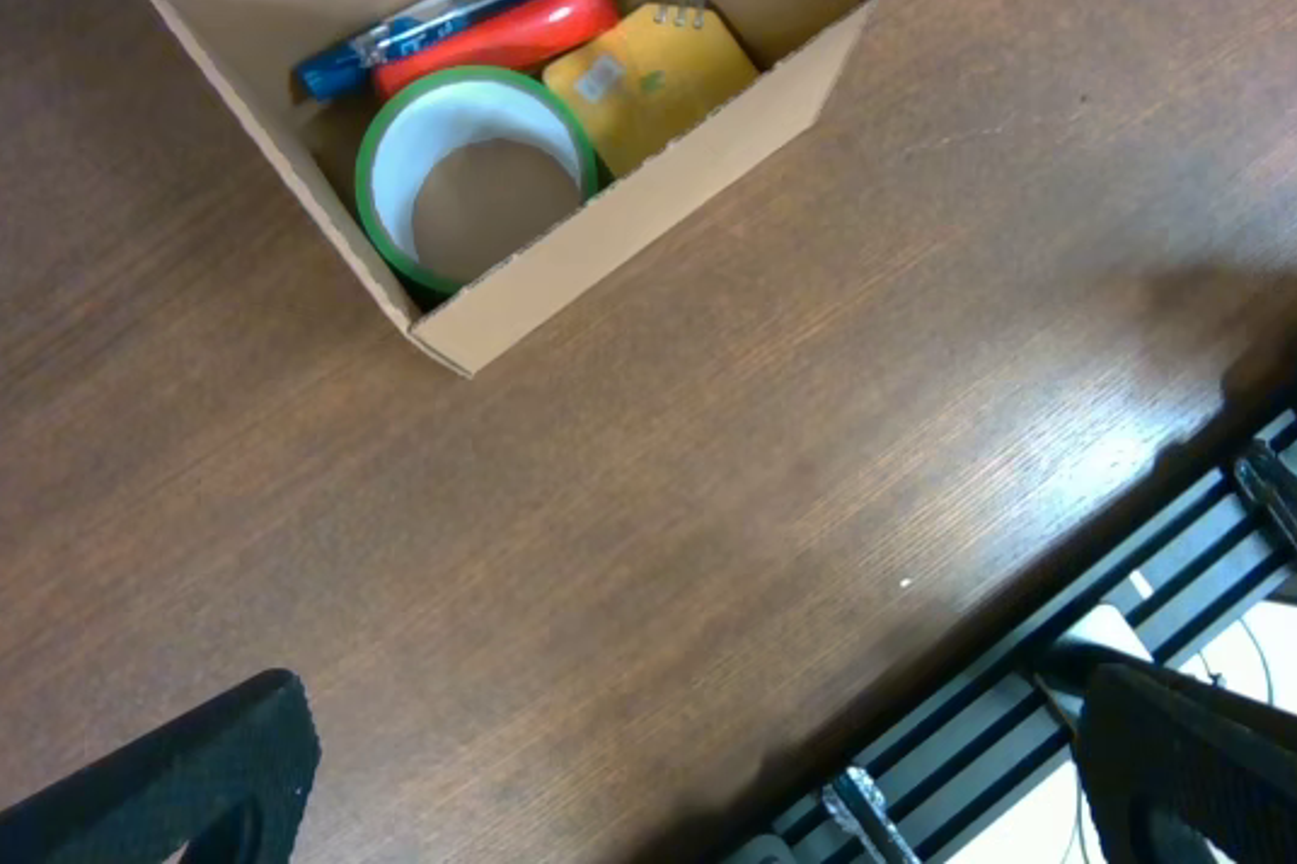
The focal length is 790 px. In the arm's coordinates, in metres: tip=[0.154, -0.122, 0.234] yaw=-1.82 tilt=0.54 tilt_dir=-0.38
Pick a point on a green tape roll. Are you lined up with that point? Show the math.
Green tape roll: at (475, 102)
Spot straight below the gripper: (655, 549)
Gap right in the image ≈ -0.076 m
Gap up in the image ≈ 0.179 m
Image right, in the arm's axes = (cos(yaw), sin(yaw)) = (cos(-1.82), sin(-1.82)) = (-0.247, -0.969)
Image up, in the arm's axes = (-sin(yaw), cos(yaw)) = (0.969, -0.247)
Move = gap right · image right + gap up · image up = -0.076 · (-0.247, -0.969) + 0.179 · (0.969, -0.247) = (0.192, 0.029) m
New position = tip + move = (0.154, -0.122) + (0.192, 0.029) = (0.346, -0.093) m
Distance to move = √(0.192² + 0.029²) = 0.194 m
Lined up (within 0.02 m)? 0.194 ≥ 0.02, so no
